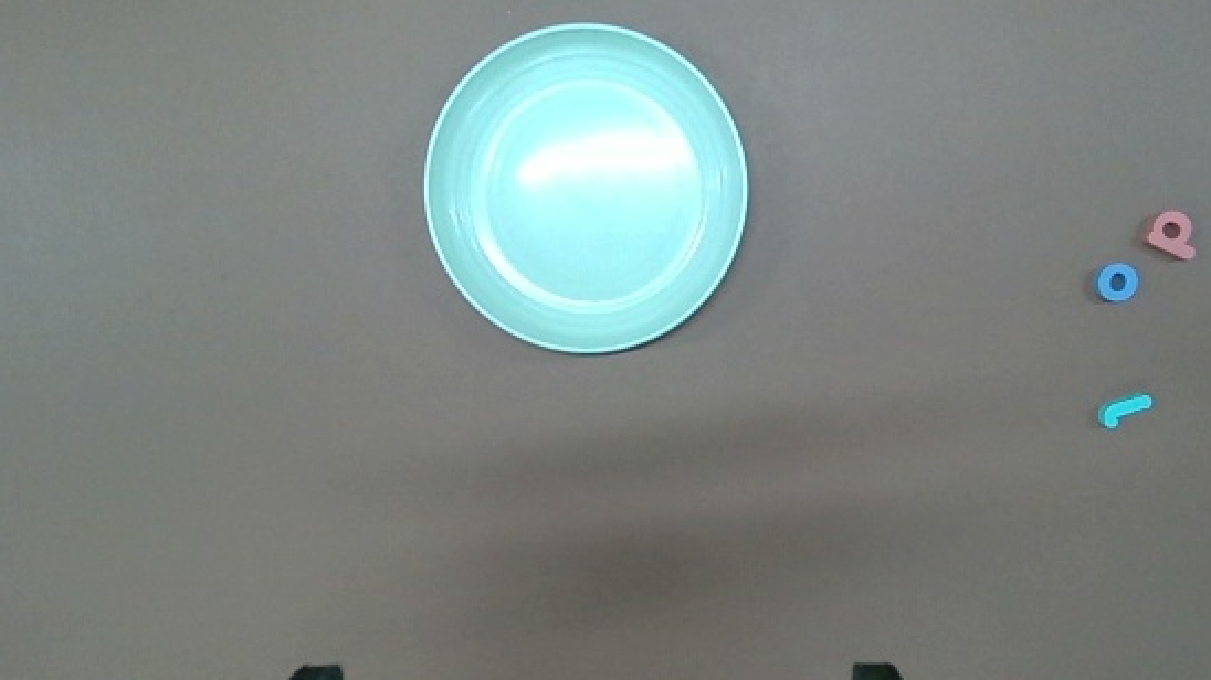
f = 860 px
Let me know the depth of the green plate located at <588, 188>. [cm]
54.0 cm.
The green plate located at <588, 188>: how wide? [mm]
198 mm.
